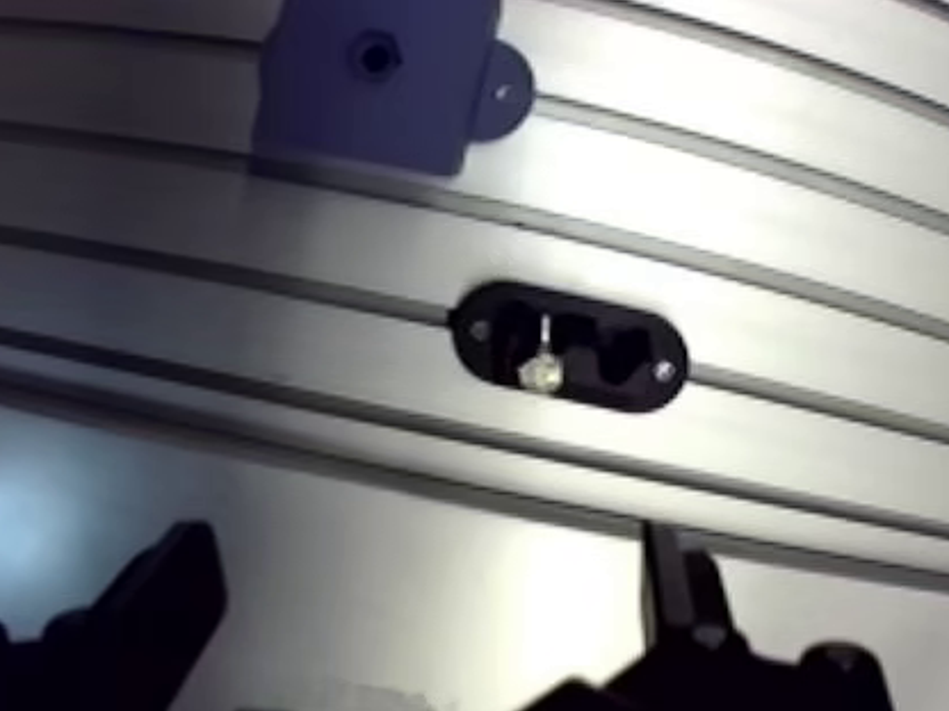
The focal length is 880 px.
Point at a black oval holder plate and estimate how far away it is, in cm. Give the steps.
Location: (619, 342)
Opposite edges: (450, 321), (686, 373)
Apparent size = √((686 - 450)² + (373 - 321)²) = 242 px
Actual size ≈ 10.5 cm
Depth = focal length · actual size / apparent size = 880 · 10.5 / 242 = 38.2 cm
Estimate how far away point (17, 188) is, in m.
0.337
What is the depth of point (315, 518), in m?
0.389
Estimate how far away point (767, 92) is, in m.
0.355
